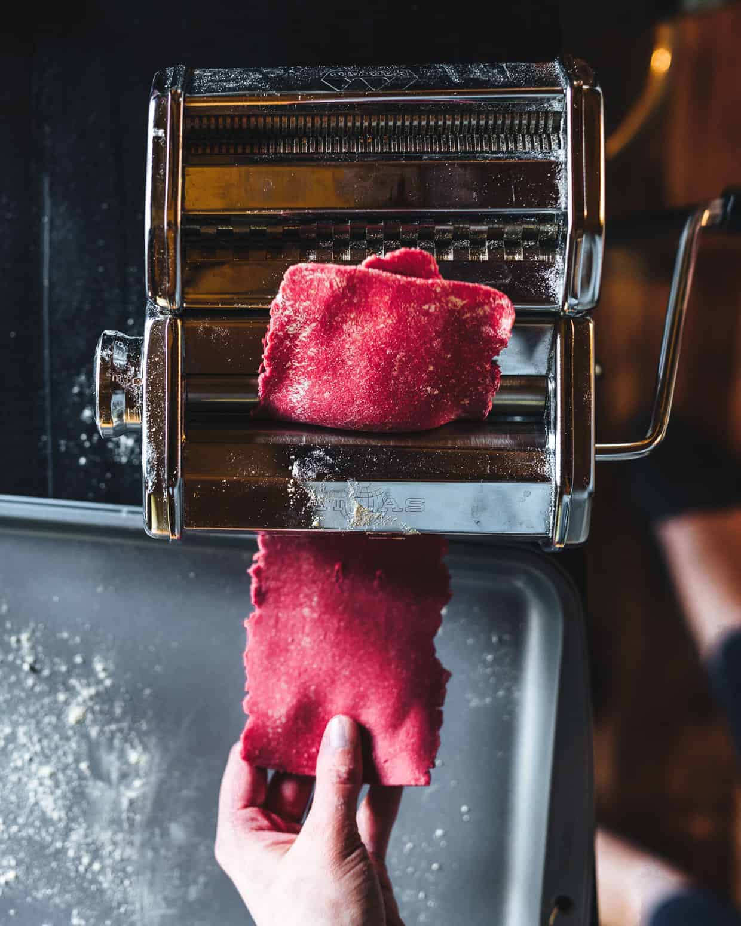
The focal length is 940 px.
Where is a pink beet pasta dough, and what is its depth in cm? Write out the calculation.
Position in the image: (382, 346)
Opposite edges: (263, 353), (508, 337)
Size in pixels = √((508 - 263)² + (353 - 337)²) = 246 px
Physical size ≈ 10.4 cm
Depth = focal length × physical size / size in pixels = 940 × 10.4 / 246 = 39.7 cm
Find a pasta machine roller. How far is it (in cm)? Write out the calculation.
Position in the image: (351, 207)
Opposite edges: (96, 382), (722, 202)
Size in pixels = √((722 - 96)² + (382 - 202)²) = 651 px
Physical size ≈ 27.8 cm
Depth = focal length × physical size / size in pixels = 940 × 27.8 / 651 = 40.1 cm
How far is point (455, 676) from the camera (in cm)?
58.1
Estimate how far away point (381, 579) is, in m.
0.489
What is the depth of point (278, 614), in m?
0.494
